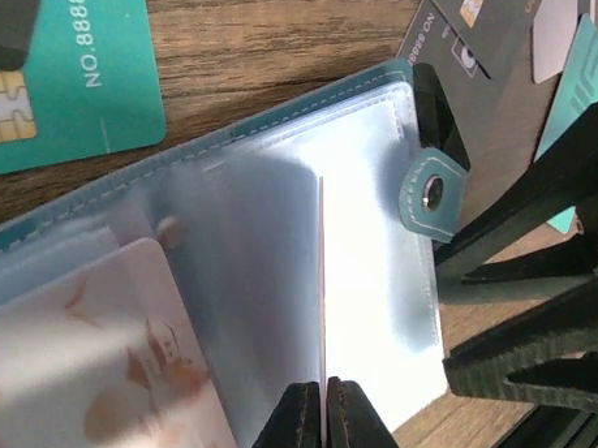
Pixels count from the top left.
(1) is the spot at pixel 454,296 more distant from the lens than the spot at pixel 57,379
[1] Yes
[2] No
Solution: 1
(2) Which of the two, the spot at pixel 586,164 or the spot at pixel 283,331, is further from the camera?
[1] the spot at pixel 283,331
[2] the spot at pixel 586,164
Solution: 2
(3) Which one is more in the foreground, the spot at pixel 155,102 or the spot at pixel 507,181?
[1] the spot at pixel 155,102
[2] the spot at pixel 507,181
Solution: 1
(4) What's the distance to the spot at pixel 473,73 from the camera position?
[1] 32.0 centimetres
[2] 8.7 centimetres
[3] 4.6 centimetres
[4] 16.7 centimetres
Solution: 4
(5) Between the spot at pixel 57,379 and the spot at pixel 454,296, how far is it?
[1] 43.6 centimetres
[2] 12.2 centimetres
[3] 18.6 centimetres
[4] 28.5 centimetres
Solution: 2
